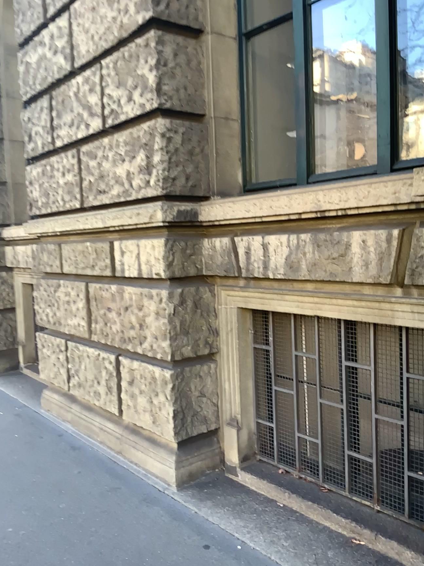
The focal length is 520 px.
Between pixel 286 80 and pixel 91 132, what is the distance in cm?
144

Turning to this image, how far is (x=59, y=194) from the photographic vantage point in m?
4.28

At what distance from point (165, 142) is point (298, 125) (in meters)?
0.81

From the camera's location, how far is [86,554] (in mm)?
2648

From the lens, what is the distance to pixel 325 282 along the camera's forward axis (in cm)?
263

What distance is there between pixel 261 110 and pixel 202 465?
2.50 m

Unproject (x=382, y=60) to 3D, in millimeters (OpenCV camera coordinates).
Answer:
(850, -1106, 2586)

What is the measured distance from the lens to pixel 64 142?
4119 millimetres

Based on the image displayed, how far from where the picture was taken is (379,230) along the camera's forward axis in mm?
2320

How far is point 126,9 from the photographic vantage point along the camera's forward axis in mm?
3301

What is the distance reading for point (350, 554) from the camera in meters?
2.50

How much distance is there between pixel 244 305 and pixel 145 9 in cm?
189

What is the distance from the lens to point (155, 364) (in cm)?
336

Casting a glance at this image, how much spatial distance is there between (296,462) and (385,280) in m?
1.37

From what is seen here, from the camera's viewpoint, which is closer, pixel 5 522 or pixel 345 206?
pixel 345 206

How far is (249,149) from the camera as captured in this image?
148 inches

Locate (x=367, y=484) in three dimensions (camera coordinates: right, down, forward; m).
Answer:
(0.81, 1.05, 2.74)

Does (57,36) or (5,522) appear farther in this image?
(57,36)

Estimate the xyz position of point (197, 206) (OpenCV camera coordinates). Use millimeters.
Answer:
(-89, -474, 3232)

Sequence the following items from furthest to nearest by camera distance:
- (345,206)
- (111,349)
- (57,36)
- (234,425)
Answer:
1. (57,36)
2. (111,349)
3. (234,425)
4. (345,206)

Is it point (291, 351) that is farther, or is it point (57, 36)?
point (57, 36)

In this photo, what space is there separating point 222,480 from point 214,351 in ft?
2.62

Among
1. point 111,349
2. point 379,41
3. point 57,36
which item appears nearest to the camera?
point 379,41
